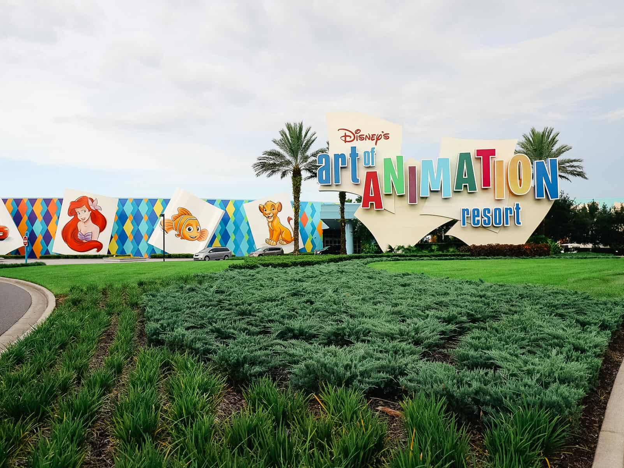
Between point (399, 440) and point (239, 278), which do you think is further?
point (239, 278)

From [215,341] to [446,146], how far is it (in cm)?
3187

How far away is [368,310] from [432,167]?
28.6 metres

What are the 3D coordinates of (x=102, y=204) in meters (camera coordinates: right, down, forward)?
(-22.70, -3.23, 47.33)

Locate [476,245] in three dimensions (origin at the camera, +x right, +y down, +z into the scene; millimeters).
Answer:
(12322, 891, 33393)

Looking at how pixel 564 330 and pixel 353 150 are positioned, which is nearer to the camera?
pixel 564 330

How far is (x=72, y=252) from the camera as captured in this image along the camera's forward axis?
1843 inches

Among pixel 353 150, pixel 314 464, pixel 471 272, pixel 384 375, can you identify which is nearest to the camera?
pixel 314 464

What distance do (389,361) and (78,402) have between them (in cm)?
293

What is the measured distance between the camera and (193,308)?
799cm

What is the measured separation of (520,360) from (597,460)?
148 cm

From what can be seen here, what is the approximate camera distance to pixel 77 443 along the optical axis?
3.11 metres

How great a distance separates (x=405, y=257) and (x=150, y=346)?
81.8 feet

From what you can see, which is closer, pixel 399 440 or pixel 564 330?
pixel 399 440

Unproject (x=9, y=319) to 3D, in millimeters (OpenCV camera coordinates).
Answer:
(-6236, 1775, 8959)

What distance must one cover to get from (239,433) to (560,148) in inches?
1843

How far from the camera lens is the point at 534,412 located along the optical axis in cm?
324

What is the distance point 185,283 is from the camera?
42.1ft

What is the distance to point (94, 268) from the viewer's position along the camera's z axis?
22.5m

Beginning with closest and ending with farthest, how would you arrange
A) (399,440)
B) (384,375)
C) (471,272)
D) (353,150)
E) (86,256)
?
(399,440), (384,375), (471,272), (353,150), (86,256)

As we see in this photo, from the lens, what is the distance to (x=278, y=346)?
5.29m

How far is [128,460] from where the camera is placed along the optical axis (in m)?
2.77

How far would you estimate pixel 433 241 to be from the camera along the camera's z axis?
41.8m
